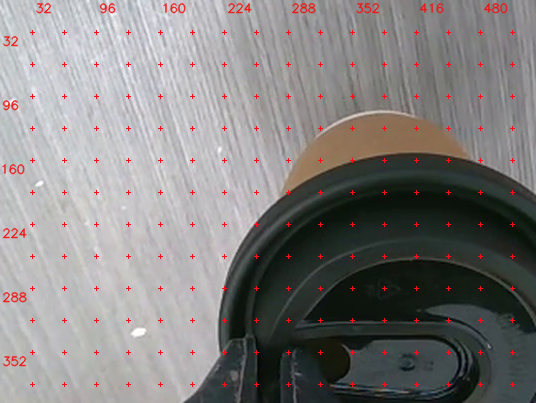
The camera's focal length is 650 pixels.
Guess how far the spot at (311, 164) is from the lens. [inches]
That's 7.0 inches.

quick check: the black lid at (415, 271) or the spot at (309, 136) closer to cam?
The closer one is the black lid at (415, 271).

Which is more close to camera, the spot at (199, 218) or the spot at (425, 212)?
Looks like the spot at (425, 212).

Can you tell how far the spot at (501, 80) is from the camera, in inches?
10.4 inches or so.

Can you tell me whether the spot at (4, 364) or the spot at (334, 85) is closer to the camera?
Going with the spot at (334, 85).

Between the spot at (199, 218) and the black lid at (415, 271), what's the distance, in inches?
Just about 6.5 inches.

